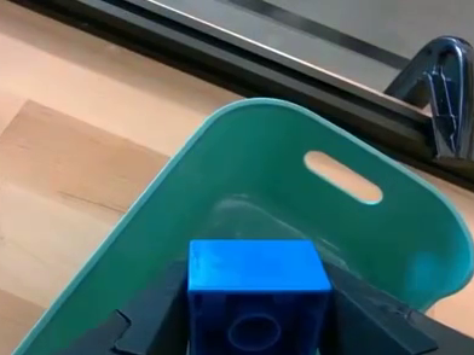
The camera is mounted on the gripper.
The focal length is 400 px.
From the end effector fingertips to the blue block @ column 260, row 285 it is 0.9 inches.
